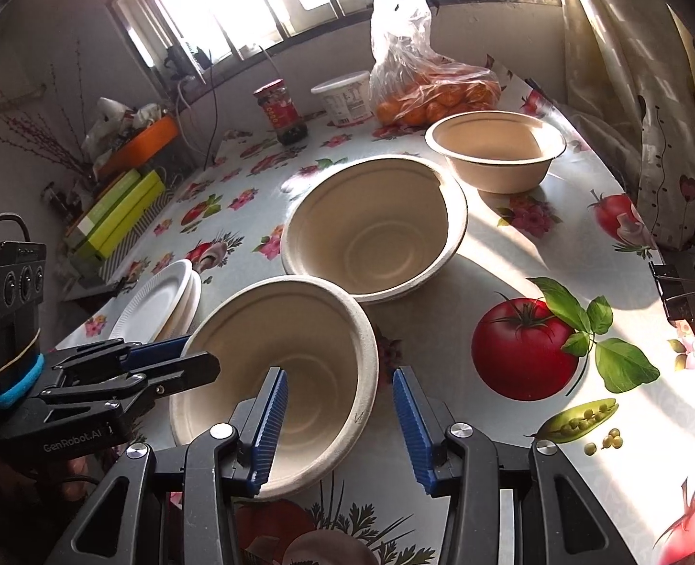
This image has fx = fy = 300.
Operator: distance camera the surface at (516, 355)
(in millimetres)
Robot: 146 millimetres
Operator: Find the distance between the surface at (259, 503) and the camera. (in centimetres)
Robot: 13.5 centimetres
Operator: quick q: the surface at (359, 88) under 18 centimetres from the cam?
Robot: nope
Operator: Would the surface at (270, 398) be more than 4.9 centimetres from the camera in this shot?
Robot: yep
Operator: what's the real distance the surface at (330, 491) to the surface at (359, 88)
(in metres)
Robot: 0.562 metres
